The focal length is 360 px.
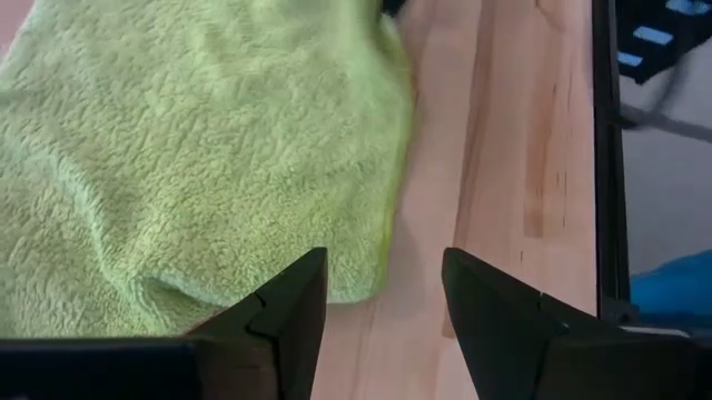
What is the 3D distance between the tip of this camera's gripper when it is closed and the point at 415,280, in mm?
97

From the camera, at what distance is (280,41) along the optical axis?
0.238 m

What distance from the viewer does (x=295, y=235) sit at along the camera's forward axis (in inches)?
7.82

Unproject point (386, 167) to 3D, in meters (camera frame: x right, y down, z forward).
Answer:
(0.017, -0.022, 0.220)

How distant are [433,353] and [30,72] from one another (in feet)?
0.908

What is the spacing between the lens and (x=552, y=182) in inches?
9.19

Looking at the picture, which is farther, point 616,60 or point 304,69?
point 616,60

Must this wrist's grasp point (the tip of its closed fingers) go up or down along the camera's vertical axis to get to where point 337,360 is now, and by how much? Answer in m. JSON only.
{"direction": "down", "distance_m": 0.061}

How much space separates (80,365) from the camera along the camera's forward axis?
0.113 ft

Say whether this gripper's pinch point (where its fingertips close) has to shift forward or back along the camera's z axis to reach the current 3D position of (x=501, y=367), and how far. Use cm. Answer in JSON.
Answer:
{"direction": "back", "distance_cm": 3.6}

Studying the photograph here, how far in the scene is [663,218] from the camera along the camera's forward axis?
9.31 inches

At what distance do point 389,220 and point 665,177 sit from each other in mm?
201

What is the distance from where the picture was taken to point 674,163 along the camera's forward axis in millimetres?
253

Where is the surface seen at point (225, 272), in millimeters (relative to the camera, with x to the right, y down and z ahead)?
(-69, 36, 187)

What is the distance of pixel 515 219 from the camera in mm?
221

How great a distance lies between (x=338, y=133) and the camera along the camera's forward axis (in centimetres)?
22.2

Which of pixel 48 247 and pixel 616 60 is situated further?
pixel 616 60

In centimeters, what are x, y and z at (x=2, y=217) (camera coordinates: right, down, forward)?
(-18.0, 0.7, 18.0)

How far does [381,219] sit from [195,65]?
0.150 meters

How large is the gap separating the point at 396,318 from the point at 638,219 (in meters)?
0.175

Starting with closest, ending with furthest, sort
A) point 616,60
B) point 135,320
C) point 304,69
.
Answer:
point 135,320 → point 304,69 → point 616,60

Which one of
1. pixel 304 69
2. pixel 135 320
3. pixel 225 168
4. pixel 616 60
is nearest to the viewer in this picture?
pixel 135 320

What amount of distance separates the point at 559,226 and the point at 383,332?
0.130 m

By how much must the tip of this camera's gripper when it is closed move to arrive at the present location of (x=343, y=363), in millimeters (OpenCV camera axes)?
(-18, 62, 72)

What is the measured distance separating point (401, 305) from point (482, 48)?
19.2 centimetres

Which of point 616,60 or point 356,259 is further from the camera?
point 616,60

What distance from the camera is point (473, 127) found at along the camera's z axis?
0.238 metres
